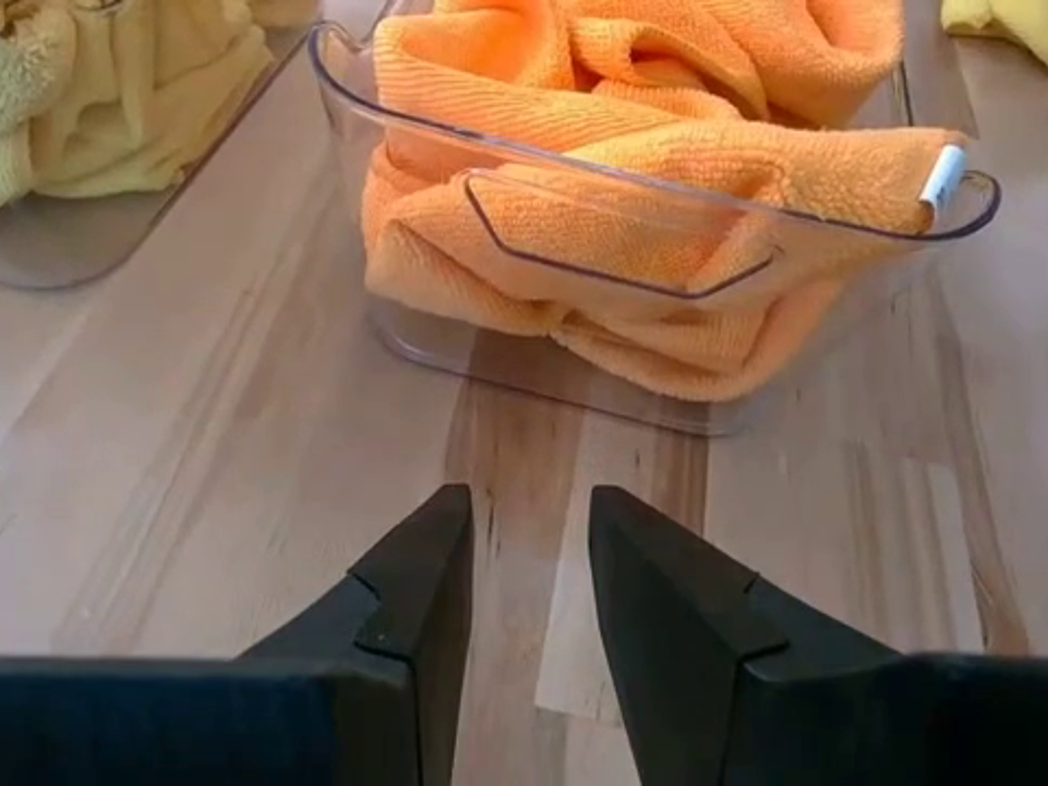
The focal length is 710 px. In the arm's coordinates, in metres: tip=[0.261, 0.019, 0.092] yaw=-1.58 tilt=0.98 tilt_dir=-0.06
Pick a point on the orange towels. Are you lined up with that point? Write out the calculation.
Orange towels: pixel (645, 153)
Spot straight below the gripper: (484, 691)
Gap right in the image: about 0.025 m
Gap up in the image: about 0.080 m
Image right, in the arm's axes = (cos(yaw), sin(yaw)) = (cos(-1.58), sin(-1.58)) = (-0.009, -1.000)
Image up, in the arm's axes = (-sin(yaw), cos(yaw)) = (1.000, -0.009)
Move = gap right * image right + gap up * image up = 0.025 * (-0.009, -1.000) + 0.080 * (1.000, -0.009) = (0.080, -0.026) m
New position = tip + move = (0.261, 0.019) + (0.080, -0.026) = (0.341, -0.007) m
Length of the move = sqrt(0.080^2 + (-0.026)^2) = 0.084 m
Lined up (within 0.02 m)? 0.084 >= 0.02, so no
